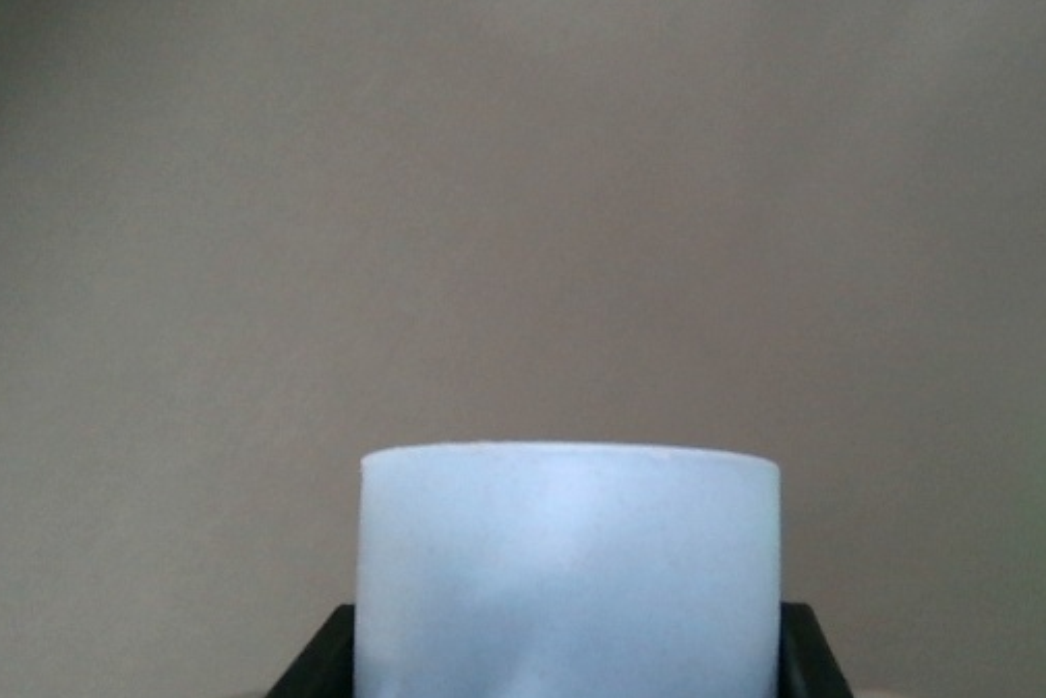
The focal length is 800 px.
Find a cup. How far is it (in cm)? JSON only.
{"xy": [570, 601], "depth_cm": 11.4}
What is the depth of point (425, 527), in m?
0.118
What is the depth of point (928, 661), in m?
0.572
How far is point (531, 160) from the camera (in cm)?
49.6
